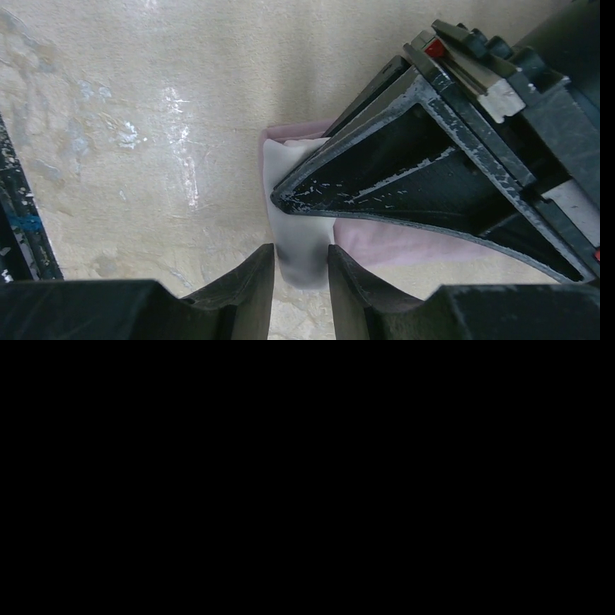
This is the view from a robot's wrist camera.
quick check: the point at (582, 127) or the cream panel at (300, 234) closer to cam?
the point at (582, 127)
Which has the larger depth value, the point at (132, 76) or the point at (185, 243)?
the point at (185, 243)
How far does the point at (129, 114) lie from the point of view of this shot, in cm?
14.3 cm
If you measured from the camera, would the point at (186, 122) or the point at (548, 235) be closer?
the point at (548, 235)
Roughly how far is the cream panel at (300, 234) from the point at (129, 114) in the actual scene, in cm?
9.8 cm
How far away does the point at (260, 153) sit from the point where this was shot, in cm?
15.4 cm
